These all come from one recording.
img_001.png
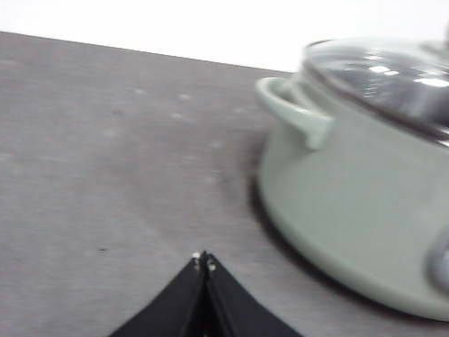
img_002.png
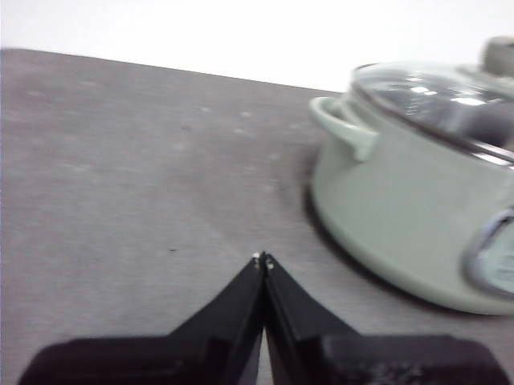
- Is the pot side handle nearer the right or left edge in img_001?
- right
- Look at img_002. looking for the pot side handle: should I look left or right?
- right
